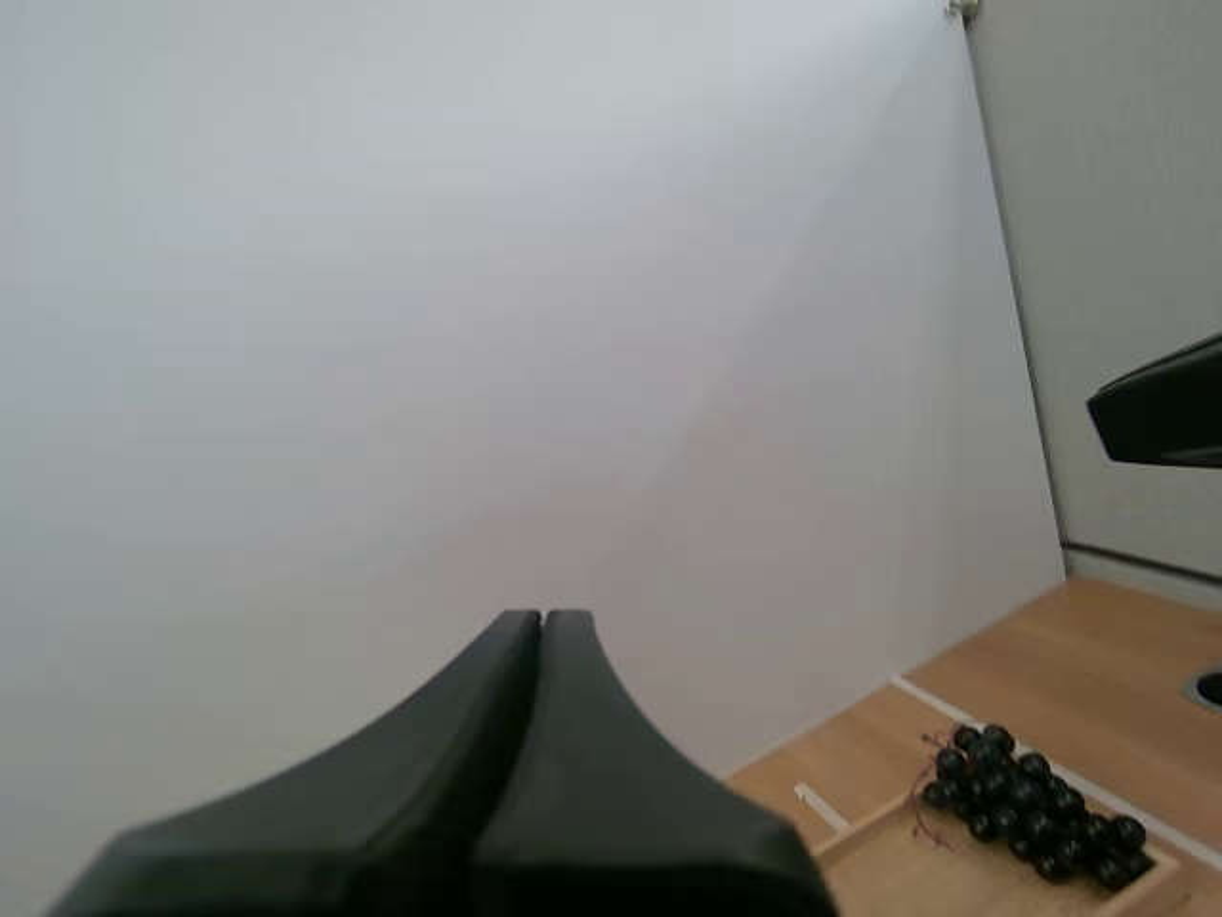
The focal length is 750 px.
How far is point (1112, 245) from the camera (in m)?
0.673
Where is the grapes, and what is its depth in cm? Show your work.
Pixel: (1022, 791)
Edges: (924, 740), (1132, 879)
Size in pixels = √((1132 - 924)² + (879 - 740)²) = 250 px
Real size ≈ 17.1 cm
Depth = focal length × real size / size in pixels = 750 × 17.1 / 250 = 51.3 cm
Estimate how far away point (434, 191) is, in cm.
54.1
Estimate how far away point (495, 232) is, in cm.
56.1
